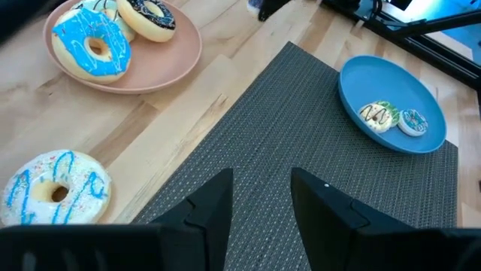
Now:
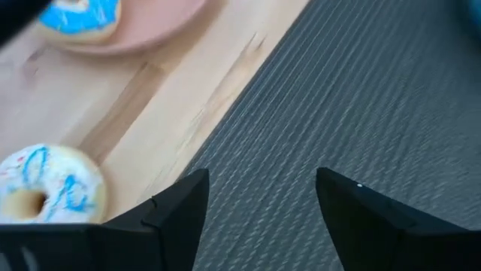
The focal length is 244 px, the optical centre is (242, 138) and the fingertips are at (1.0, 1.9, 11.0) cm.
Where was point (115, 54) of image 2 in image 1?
[120, 93]
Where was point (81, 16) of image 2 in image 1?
[106, 64]
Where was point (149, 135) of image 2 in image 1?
[143, 152]
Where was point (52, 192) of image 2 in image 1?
[77, 183]
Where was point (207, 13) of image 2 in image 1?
[188, 76]
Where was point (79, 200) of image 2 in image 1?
[98, 190]
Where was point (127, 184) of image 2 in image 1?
[124, 185]
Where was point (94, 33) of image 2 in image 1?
[110, 77]
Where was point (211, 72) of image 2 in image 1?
[190, 115]
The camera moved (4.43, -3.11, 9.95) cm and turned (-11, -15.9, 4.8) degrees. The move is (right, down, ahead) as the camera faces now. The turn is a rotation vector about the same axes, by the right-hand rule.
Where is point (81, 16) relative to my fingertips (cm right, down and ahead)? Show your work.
Match in image 1: (106, 64)
Lens distortion: small
Corrected for the turn = (106, 64) rotated by (11, 15.9, -4.8) degrees = (171, 29)
Disparity in x = 171 - 81 = 90 px
Pixels from centre = 171 - 242 = -71 px
Depth = (focal length * move right - pixels from centre * move ahead) / disparity = (244 * 4.43 - (-71) * 9.95) / 90 = (1080.92 - (-706.45)) / 90 = 1787.37 / 90 = 19.9 cm
Right of the camera ~ -13.3 cm
Down from the camera ~ -10.1 cm
Offset = (right, down, depth) - fingertips = (-13.3, -10.1, 19.9) - (1.0, 1.9, 11.0) = (-14.3, -12.0, 8.9) cm
Would the fingertips close on that exact spot? no
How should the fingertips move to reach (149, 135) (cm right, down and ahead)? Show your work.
Match in image 1: (143, 152)
Lens distortion: small
Corrected for the turn = (143, 152) rotated by (11, 15.9, -4.8) degrees = (215, 110)
Disparity in x = 215 - 149 = 66 px
Pixels from centre = 215 - 242 = -27 px
Depth = (focal length * move right - pixels from centre * move ahead) / disparity = (244 * 4.43 - (-27) * 9.95) / 66 = (1080.92 - (-268.65)) / 66 = 1349.57 / 66 = 20.4 cm
Right of the camera = (x - centre x) * depth / focal length = (149 - 242) * 20.4 / 244 = -7.8 cm
Down from the camera = (y - centre y) * depth / focal length = (135 - 138) * 20.4 / 244 = -0.3 cm
Offset = (right, down, depth) - fingertips = (-7.8, -0.3, 20.4) - (1.0, 1.9, 11.0) = (-8.8, -2.2, 9.4) cm
Would the fingertips close on that exact spot? no
